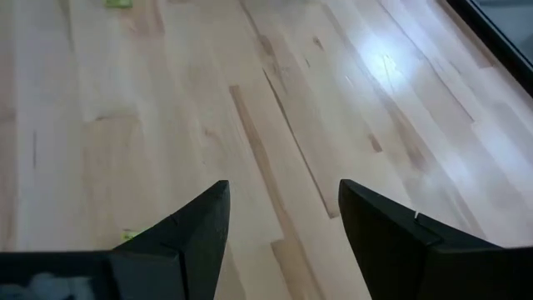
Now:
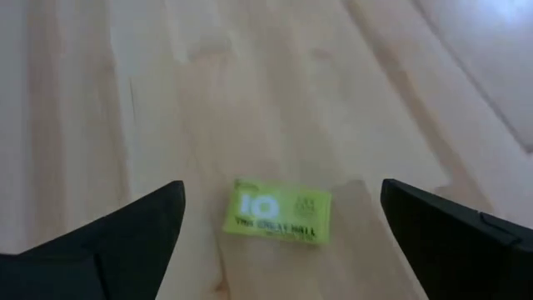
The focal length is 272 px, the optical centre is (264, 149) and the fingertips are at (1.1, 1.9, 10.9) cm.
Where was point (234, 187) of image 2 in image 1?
[122, 238]
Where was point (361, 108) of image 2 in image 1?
[233, 179]
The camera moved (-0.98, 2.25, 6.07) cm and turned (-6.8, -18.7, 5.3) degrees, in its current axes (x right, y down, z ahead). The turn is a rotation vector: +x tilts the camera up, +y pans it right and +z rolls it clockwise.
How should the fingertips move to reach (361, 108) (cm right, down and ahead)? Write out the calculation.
Match in image 1: (233, 179)
Lens distortion: small
Corrected for the turn = (233, 179) rotated by (6.8, 18.7, -5.3) degrees = (324, 145)
Parallax in x = 324 - 361 = -37 px
Pixels from centre = 324 - 264 = 60 px
Depth = (focal length * move right - pixels from centre * move ahead) / parallax = (272 * (-0.98) - 60 * 6.07) / (-37) = (-266.56 - 364.2) / (-37) = -630.76 / (-37) = 17.0 cm
Right of the camera = (x - centre x) * depth / focal length = (361 - 264) * 17.0 / 272 = 6.1 cm
Down from the camera = (y - centre y) * depth / focal length = (108 - 149) * 17.0 / 272 = -2.6 cm
From the fingertips = (right, down, depth) - fingertips = (6.1, -2.6, 17.0) - (1.1, 1.9, 10.9) = (5.0, -4.5, 6.1) cm
Between the fingers? no
